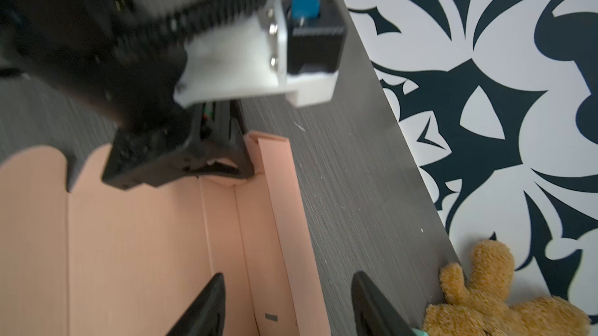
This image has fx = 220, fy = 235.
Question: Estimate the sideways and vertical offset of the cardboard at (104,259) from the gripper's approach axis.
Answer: Left: 150 millimetres, then down: 63 millimetres

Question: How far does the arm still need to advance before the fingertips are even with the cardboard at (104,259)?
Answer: Roughly 66 millimetres

